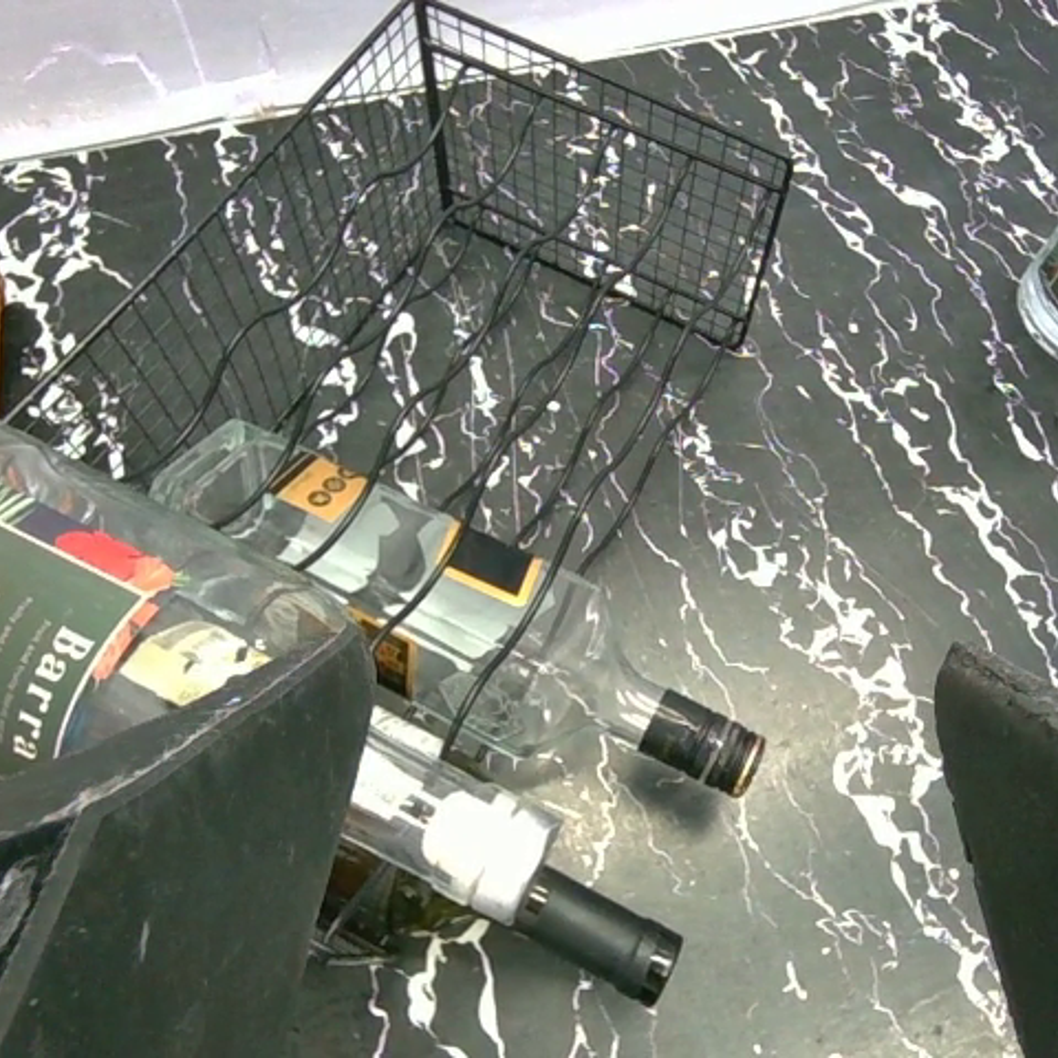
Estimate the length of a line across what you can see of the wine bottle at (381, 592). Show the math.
True span ≈ 27.7 cm
Opposite edges: (155, 485), (755, 770)
Span in the image = √((755 - 155)² + (770 - 485)²) = 664 px
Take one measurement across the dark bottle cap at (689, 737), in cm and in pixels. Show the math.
True span ≈ 4.6 cm
Opposite edges: (653, 720), (754, 770)
Span in the image = √((754 - 653)² + (770 - 720)²) = 113 px
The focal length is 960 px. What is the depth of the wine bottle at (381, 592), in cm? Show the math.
Distance from the camera = focal length × true span / span in the image = 960 × 27.7 / 664 = 40.0 cm
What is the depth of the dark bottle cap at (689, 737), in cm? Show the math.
Distance from the camera = focal length × true span / span in the image = 960 × 4.6 / 113 = 39.1 cm
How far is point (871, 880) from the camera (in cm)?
44.0
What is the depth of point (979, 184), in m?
0.639
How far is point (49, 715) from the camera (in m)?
0.244
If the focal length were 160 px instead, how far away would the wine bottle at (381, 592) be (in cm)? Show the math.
Distance from the camera = focal length × true span / span in the image = 160 × 27.7 / 664 = 6.7 cm
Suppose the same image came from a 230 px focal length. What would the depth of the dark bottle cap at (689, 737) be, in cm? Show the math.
Distance from the camera = focal length × true span / span in the image = 230 × 4.6 / 113 = 9.4 cm
